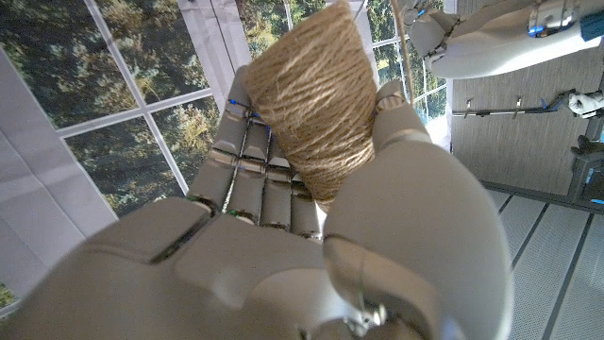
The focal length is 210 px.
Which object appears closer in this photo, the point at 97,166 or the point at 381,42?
the point at 97,166

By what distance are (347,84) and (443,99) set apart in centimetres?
99.5

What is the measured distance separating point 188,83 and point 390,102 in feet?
1.362

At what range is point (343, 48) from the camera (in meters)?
0.086

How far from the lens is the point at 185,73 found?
387mm

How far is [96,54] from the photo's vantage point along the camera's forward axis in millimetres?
324

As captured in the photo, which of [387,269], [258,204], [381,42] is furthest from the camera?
[381,42]

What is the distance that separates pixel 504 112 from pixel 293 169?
212.2cm

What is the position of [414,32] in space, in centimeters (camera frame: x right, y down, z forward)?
(12.6, -15.5, 24.3)

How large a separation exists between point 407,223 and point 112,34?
48.1 cm

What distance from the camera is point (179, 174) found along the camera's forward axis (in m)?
0.417

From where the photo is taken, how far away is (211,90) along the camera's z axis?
1.366 ft

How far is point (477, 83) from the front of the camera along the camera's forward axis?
162.1cm

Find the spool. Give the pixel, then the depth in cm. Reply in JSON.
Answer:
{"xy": [316, 105], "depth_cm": 9.2}

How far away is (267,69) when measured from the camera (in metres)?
0.088

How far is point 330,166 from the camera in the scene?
4.22 inches

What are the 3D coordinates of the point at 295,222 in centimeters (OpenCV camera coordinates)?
(-0.5, 2.3, 11.4)
